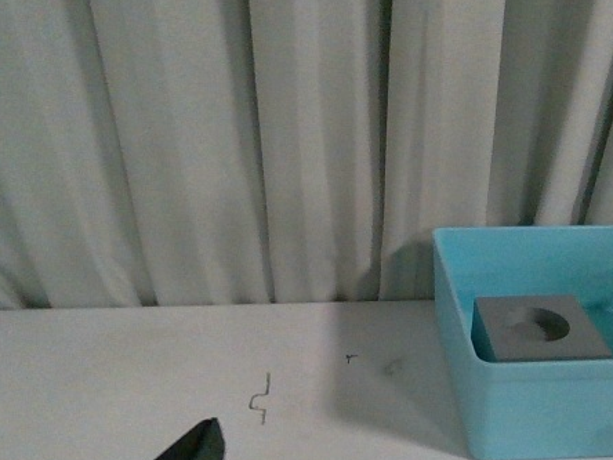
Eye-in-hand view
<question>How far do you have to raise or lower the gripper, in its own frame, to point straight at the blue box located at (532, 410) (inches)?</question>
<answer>The gripper should go 7.7 in down.</answer>
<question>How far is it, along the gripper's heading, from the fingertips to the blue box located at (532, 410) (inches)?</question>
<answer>9.1 in ahead.</answer>
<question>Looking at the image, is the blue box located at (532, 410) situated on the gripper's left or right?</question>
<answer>Right for the blue box located at (532, 410).</answer>
